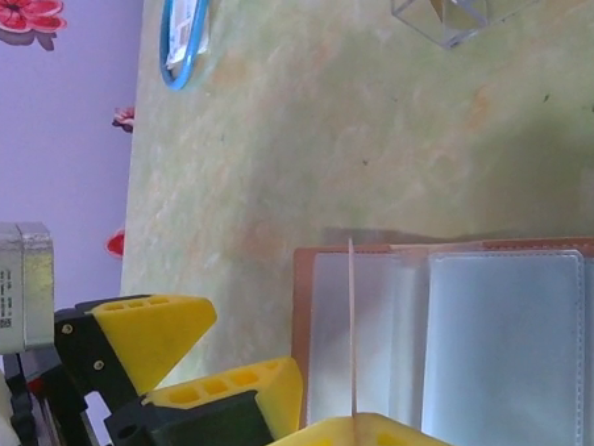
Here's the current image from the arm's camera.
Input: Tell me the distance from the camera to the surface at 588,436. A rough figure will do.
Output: 13 cm
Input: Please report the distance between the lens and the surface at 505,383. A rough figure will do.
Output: 15 cm
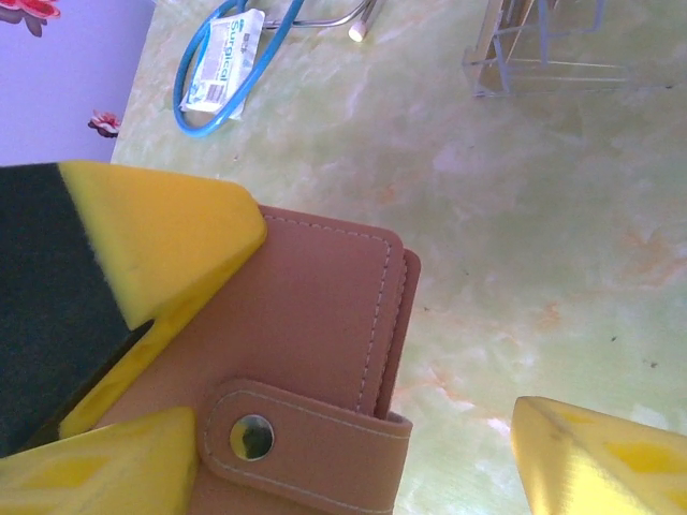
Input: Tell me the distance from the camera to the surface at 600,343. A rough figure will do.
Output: 18 cm
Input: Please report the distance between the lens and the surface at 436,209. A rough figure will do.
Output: 25 cm
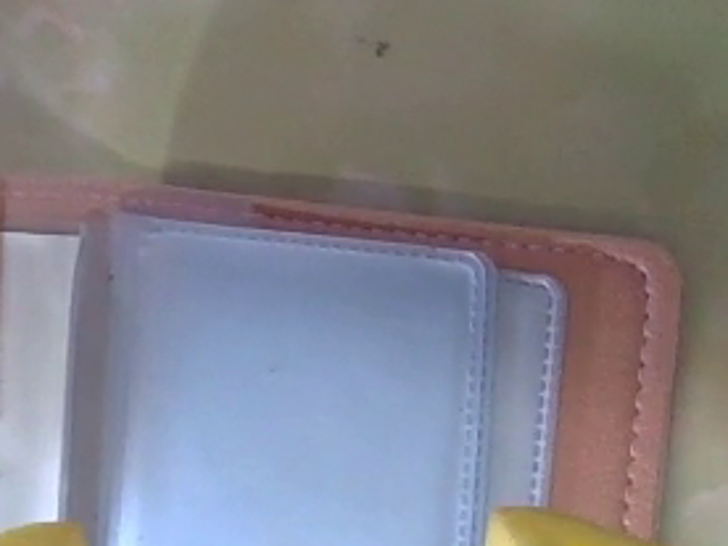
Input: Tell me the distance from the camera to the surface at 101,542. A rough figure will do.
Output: 16 cm
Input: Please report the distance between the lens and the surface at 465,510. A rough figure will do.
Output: 14 cm
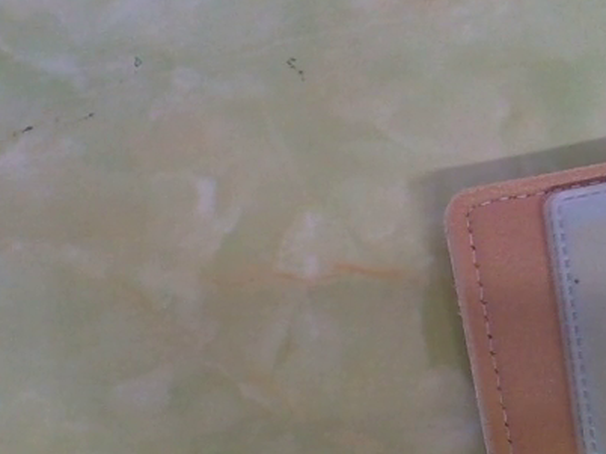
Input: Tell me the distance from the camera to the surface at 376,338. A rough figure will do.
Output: 10 cm
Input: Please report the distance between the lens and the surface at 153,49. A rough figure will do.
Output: 11 cm
